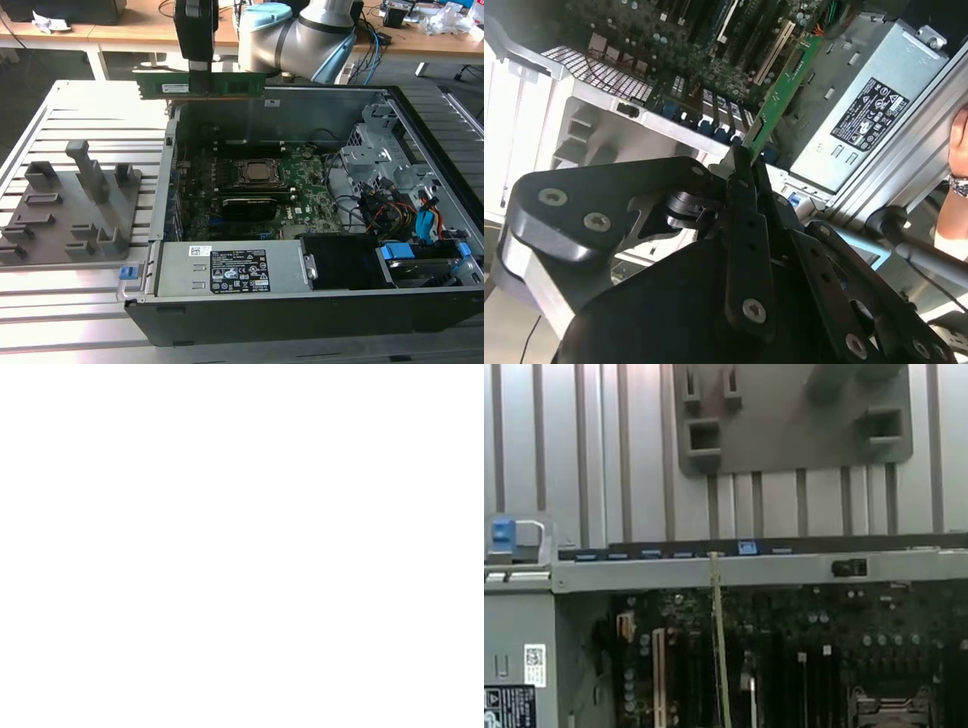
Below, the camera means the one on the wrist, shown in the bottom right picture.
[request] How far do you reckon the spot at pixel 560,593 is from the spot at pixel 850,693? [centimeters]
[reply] 26.9 cm.
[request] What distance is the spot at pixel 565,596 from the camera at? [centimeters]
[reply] 31.7 cm.
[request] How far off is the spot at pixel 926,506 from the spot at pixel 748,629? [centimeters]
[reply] 19.3 cm.
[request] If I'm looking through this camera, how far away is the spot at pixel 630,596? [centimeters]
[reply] 44.4 cm.
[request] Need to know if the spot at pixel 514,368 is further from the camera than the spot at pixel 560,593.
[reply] Yep.
